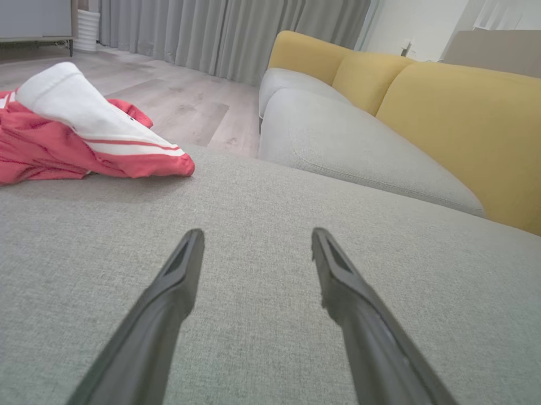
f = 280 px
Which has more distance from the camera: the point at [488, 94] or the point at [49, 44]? The point at [49, 44].
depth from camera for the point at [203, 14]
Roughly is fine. Roughly 318 cm from the viewpoint.
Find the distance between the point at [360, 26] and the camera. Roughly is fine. About 329 cm.
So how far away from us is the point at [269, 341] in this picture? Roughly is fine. Depth: 17 cm.
